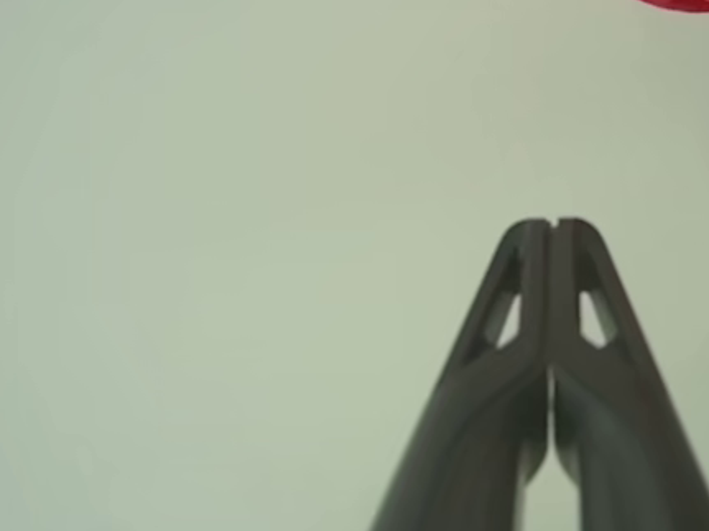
<question>Compare the spot at (453, 166) with the spot at (40, 360): which one is closer to the camera?</question>
<answer>spot at (453, 166)</answer>
<question>Please estimate how far the spot at (637, 232) lies from the spot at (40, 360). Measure in centimeters.</question>
<answer>46.0</answer>
<question>In this picture, how far from the camera is the spot at (285, 166) in centimeters?</question>
<answer>60.9</answer>
<question>Depth-wise, which is further back, the spot at (637, 232) or the spot at (609, 2)?</question>
<answer>spot at (637, 232)</answer>
